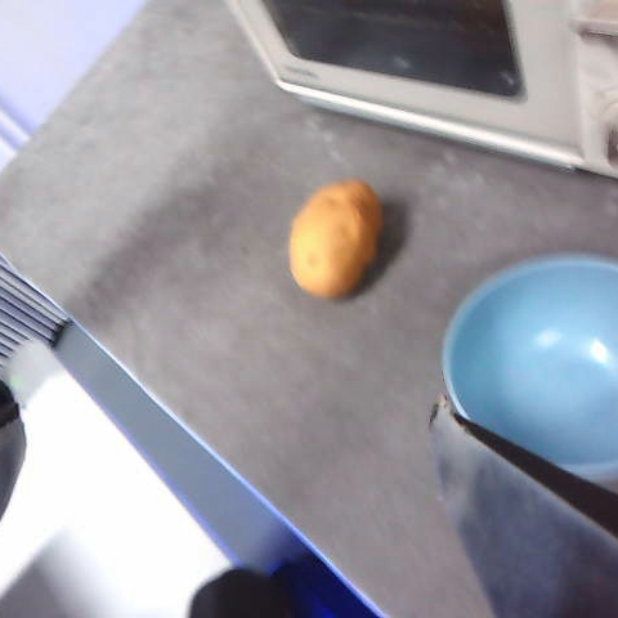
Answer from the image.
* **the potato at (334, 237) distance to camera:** 42.5 centimetres
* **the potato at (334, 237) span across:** 6.8 centimetres
